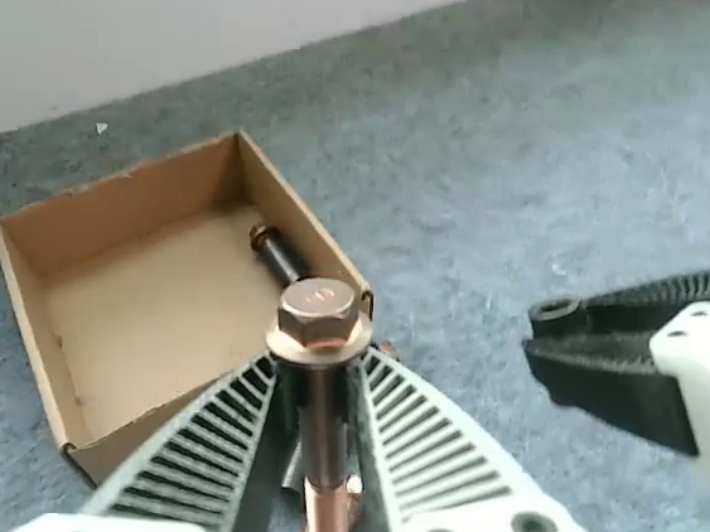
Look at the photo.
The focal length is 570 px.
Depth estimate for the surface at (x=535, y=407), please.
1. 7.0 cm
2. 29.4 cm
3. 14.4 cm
2
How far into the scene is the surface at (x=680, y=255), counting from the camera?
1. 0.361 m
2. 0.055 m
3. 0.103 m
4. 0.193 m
1
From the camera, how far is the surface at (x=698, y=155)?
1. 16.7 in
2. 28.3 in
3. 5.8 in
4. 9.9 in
1
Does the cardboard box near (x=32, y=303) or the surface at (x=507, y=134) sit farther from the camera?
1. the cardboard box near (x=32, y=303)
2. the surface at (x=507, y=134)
2
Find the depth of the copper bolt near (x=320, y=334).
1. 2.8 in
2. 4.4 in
2
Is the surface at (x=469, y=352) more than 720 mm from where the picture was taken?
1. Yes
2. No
2
